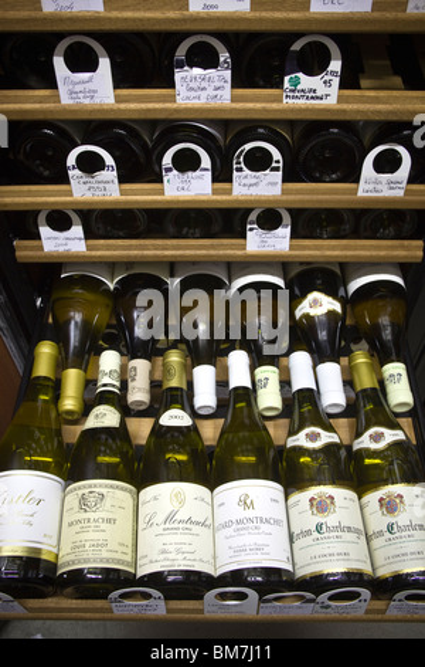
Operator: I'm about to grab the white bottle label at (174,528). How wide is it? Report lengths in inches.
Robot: 3.6 in
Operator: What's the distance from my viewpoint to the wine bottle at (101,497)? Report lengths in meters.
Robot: 1.033 m
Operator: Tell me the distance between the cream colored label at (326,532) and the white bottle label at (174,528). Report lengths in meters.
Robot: 0.166 m
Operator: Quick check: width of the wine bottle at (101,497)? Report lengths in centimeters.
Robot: 7.6 cm
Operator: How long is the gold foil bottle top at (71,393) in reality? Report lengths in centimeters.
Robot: 6.4 cm
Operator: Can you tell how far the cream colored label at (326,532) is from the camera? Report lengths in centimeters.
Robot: 101.6 cm
